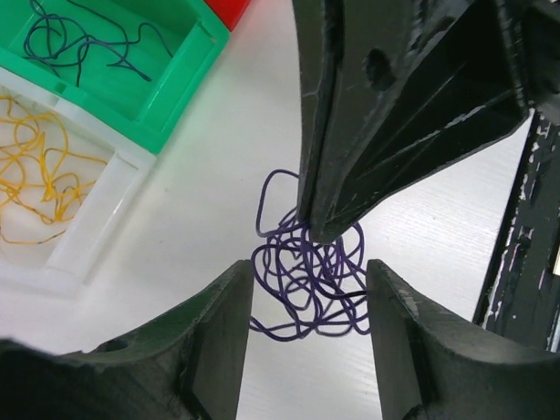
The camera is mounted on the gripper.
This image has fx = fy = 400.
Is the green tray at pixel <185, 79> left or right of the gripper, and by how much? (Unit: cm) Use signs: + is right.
-9.8
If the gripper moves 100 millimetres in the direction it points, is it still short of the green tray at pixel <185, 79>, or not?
Yes
